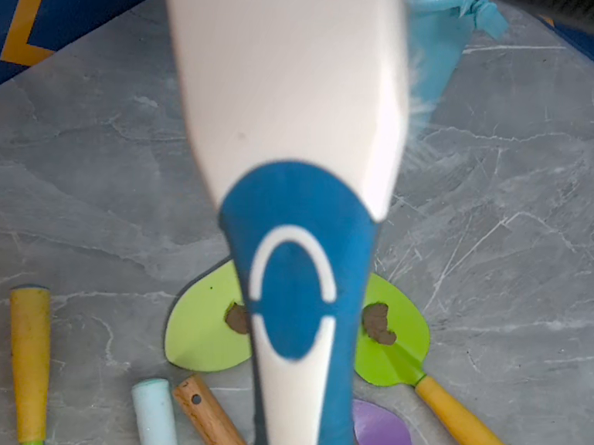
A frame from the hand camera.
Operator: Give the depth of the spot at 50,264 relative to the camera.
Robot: 17.2 inches.
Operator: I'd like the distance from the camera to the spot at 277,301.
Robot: 3.0 inches.
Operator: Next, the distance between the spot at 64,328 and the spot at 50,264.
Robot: 2.1 inches.
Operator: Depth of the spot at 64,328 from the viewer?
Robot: 16.1 inches.
